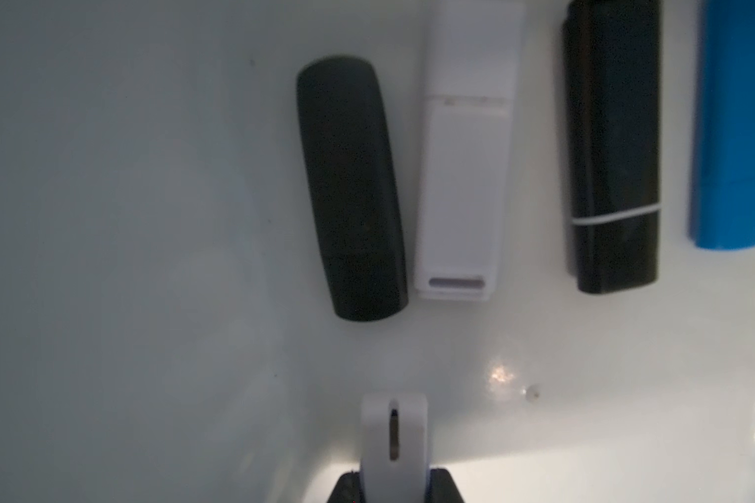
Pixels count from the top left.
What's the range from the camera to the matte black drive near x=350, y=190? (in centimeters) 7.2cm
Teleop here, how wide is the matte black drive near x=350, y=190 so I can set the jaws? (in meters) 0.019m
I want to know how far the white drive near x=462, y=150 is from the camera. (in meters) 0.072m
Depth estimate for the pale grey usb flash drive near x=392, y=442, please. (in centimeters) 8.1cm
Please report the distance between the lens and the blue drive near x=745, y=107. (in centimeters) 7.1cm
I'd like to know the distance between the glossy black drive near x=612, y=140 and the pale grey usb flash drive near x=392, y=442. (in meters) 0.081m
